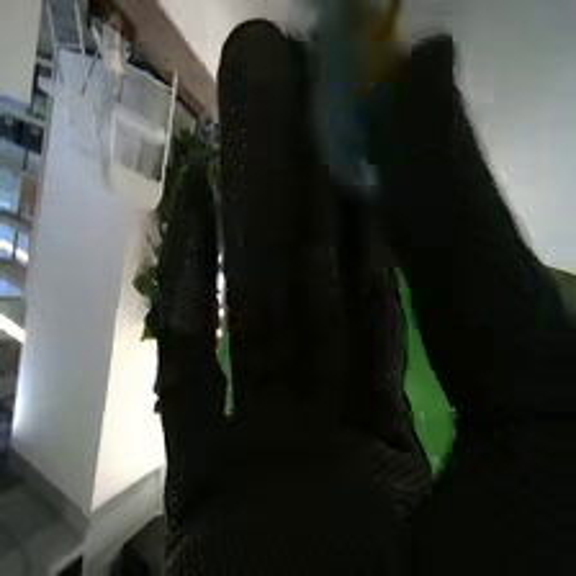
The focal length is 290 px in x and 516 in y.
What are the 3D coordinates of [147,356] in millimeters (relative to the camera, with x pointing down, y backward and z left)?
(400, -2932, 1449)

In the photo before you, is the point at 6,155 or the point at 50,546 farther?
the point at 6,155

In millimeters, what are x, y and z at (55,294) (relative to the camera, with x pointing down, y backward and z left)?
(45, -2716, 2224)

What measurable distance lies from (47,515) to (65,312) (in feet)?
3.439

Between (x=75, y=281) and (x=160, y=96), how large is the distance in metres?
1.266

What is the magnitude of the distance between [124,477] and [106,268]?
1.213m

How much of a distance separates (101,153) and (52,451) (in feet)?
5.340

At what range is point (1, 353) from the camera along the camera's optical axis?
3.551 meters

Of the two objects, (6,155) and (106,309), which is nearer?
(106,309)

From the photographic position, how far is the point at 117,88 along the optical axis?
2375 millimetres

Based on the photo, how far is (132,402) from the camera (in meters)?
2.838

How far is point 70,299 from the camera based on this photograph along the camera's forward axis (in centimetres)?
267.4

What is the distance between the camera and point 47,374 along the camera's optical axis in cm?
271.5

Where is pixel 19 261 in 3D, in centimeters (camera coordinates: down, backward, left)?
(-18.7, -382.4, 360.5)

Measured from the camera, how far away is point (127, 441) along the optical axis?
285.8 centimetres

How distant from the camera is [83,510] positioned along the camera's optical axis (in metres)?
2.598

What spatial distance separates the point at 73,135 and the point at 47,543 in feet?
6.685

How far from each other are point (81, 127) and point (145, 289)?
39.81 inches

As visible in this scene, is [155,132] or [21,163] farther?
[21,163]

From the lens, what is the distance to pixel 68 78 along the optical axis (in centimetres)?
269.1

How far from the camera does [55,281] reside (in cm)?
272.0
